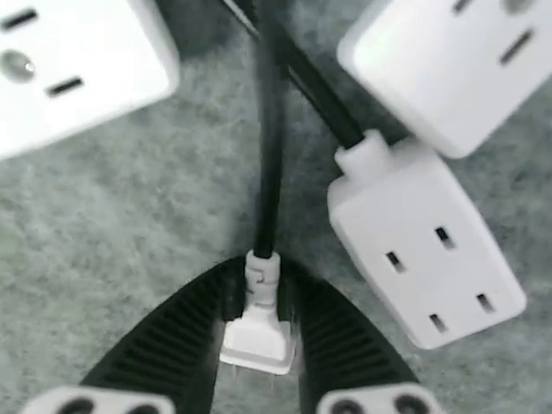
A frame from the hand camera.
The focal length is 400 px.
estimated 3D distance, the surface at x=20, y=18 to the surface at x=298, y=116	57 millimeters
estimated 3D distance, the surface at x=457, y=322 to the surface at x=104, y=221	98 millimeters
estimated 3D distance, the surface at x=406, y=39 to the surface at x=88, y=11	52 millimeters
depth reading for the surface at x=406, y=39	65 millimeters
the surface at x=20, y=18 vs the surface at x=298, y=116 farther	the surface at x=298, y=116
